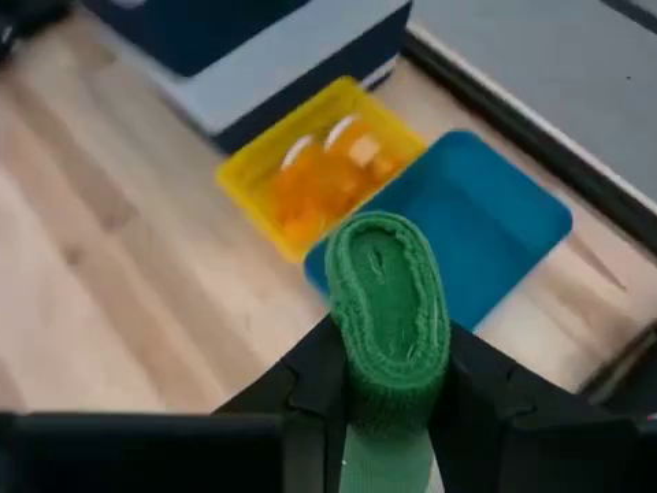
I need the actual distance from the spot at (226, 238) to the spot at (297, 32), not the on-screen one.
My estimate is 19.4 centimeters.
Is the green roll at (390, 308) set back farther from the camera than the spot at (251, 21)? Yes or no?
No
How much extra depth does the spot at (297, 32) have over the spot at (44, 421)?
It's 29.0 centimeters deeper.
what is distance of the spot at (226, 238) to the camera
That's 42.4 centimeters.
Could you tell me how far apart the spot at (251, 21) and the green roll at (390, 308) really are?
I'd say 26.0 centimeters.
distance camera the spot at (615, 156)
Roughly 143.7 centimeters from the viewpoint.
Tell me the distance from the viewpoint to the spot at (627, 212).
Looks like 39.9 centimeters.
